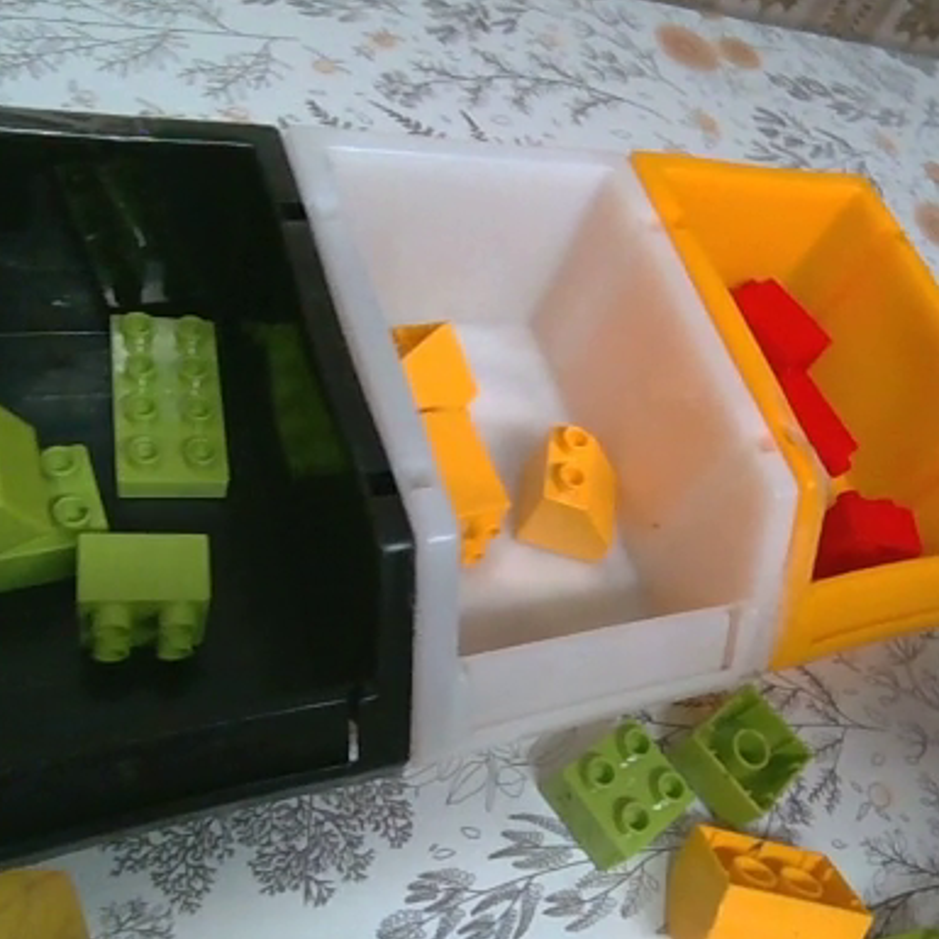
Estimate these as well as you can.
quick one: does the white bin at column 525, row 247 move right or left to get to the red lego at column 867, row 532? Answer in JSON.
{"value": "right"}
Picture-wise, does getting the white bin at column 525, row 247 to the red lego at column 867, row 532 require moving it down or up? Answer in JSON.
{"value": "down"}
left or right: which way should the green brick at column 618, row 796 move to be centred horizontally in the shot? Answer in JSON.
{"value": "left"}
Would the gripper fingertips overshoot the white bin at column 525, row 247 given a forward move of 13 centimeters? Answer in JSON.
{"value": false}
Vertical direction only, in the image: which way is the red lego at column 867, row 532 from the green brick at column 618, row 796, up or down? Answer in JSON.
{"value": "up"}
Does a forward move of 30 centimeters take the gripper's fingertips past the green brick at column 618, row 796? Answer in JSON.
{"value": true}
